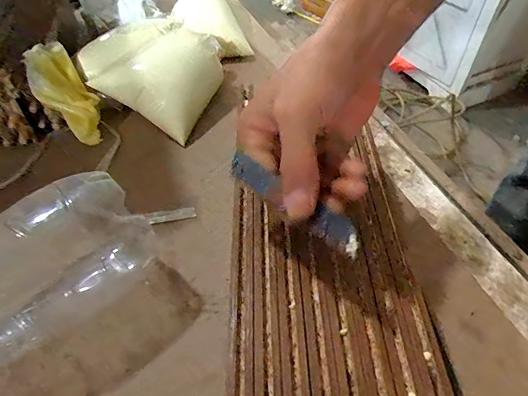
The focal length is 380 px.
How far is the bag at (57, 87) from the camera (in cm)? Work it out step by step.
Edge pixels: (31, 47), (100, 142)
Real size ≈ 12.0 cm
Size in the image = √((100 - 31)² + (142 - 47)²) = 117 px
Depth = focal length × real size / size in the image = 380 × 12.0 / 117 = 39.0 cm
